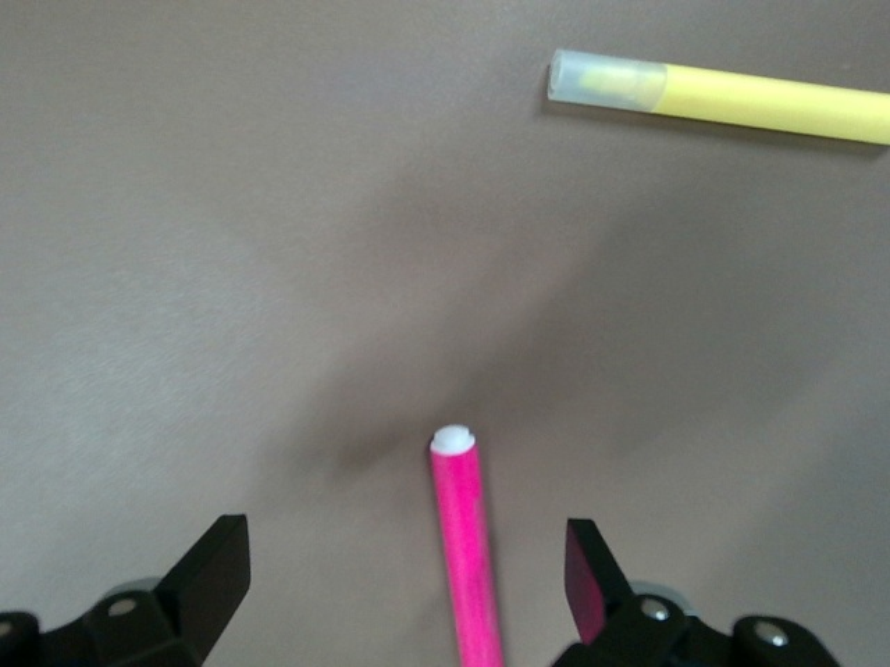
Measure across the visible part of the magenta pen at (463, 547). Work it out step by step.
Actual span ≈ 1.6 cm
Endpoints: (444, 550), (488, 544)
Apparent span = √((488 - 444)² + (550 - 544)²) = 44 px
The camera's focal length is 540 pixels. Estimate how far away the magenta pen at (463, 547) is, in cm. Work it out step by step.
Distance = focal length · actual span / apparent span = 540 · 1.6 / 44 = 19.6 cm
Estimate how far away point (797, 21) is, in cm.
18.5
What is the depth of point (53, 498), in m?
0.18
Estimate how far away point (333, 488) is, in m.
0.19
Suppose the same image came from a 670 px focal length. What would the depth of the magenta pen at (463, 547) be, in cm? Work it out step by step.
Distance = focal length · actual span / apparent span = 670 · 1.6 / 44 = 24.4 cm
